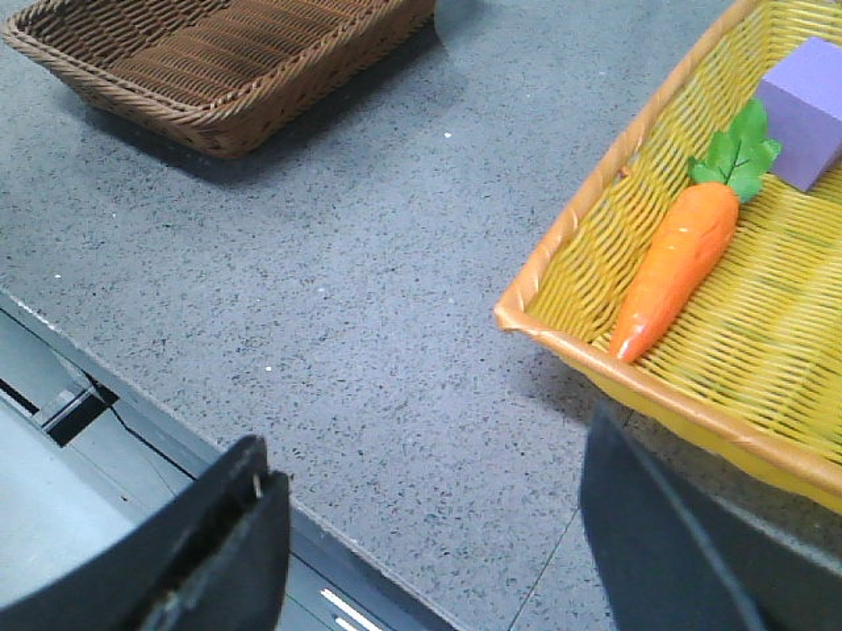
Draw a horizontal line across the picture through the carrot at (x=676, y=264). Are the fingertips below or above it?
below

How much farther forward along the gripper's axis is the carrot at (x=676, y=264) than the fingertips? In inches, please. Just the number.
9.5

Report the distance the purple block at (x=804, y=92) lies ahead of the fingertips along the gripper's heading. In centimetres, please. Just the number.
31.4

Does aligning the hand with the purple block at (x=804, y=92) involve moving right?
yes

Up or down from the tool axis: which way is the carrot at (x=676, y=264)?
down

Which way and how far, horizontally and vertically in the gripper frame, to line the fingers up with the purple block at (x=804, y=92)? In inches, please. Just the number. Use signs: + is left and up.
(-8.9, 2.0)

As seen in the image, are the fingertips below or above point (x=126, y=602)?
above

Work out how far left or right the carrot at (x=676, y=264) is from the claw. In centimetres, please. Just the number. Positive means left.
-13.6

